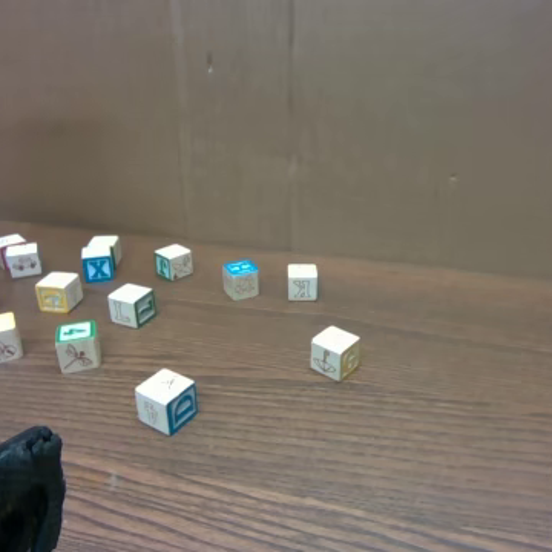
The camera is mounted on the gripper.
1. Suppose the robot spins its wrist half a turn around the camera's viewing axis. Would the white cube at <333, 344> then appear right or left of the block at <166, 399>? Return JSON.
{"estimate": "left"}
2. Which direction, left or right as seen by the camera, moves the block at <166, 399> horizontally farther from the white cube at <333, 344>? Return JSON.
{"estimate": "left"}
